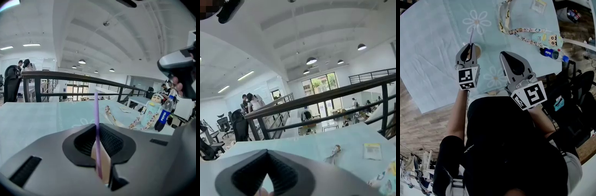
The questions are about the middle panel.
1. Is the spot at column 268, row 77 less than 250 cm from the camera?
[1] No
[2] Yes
[1] No
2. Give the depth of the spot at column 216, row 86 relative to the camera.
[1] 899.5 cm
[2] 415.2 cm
[2] 415.2 cm
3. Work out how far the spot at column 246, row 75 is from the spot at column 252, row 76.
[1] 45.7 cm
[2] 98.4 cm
[2] 98.4 cm
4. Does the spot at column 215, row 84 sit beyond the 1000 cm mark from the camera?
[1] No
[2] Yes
[1] No
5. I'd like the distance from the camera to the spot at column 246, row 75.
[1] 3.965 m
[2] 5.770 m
[1] 3.965 m
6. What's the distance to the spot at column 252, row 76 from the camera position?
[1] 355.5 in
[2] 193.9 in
[2] 193.9 in
